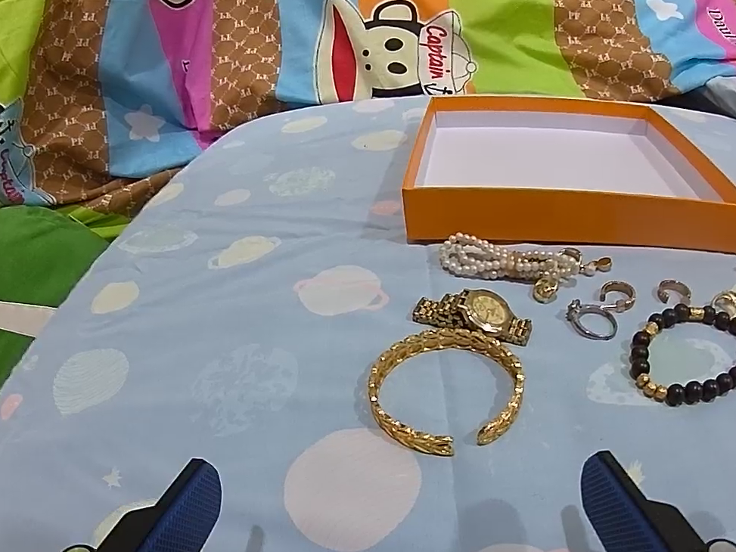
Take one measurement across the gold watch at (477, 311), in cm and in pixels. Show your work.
Real size ≈ 5.2 cm
Edge pixels: (420, 300), (532, 323)
Apparent size = √((532 - 420)² + (323 - 300)²) = 114 px
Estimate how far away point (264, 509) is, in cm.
14.7
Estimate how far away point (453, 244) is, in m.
0.24
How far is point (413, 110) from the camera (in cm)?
45.4
